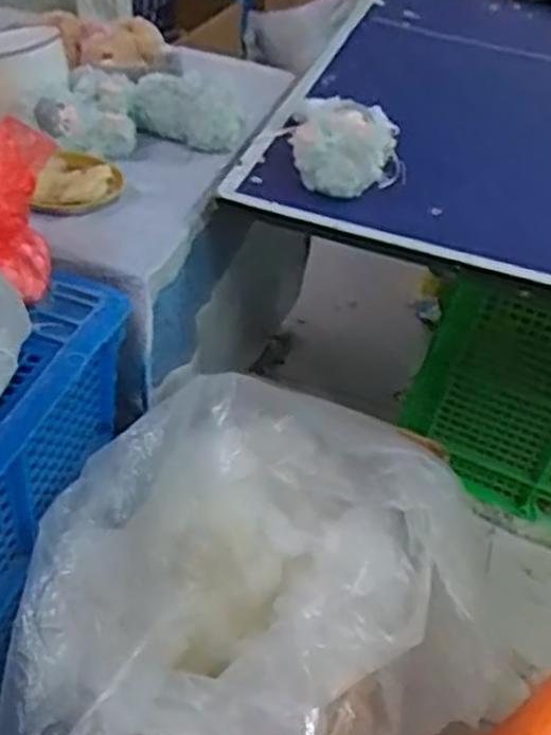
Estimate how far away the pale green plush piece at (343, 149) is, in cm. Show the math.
Endpoints: (288, 143), (397, 143)
Physical span: about 12.7 cm
Span in the image = 397 - 288 = 109 px
Focal length: about 810 px
Distance = focal length * physical span / span in the image = 810 * 12.7 / 109 = 94.4 cm
